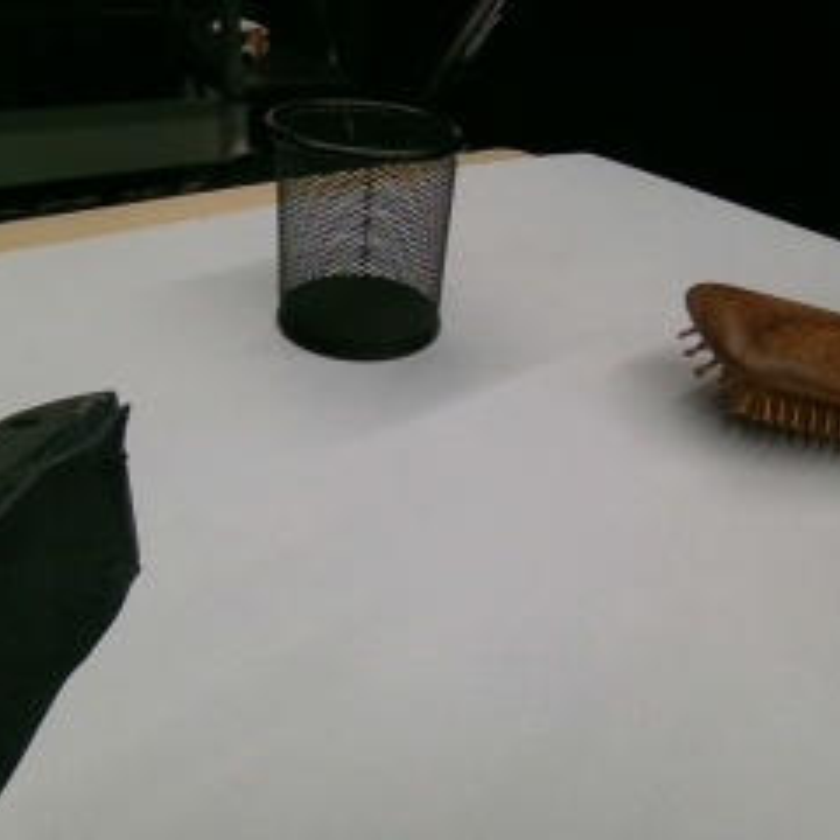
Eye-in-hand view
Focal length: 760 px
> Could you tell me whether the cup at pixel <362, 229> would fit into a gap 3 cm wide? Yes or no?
no
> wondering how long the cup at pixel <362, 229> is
12.7 cm
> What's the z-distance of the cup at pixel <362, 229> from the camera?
32.5 cm
